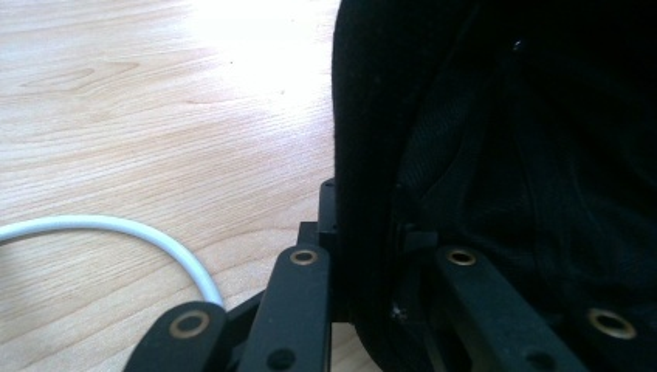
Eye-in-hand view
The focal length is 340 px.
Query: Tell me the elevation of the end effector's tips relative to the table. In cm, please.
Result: Around 4.0 cm
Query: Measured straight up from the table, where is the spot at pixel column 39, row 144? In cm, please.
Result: Around 0.0 cm
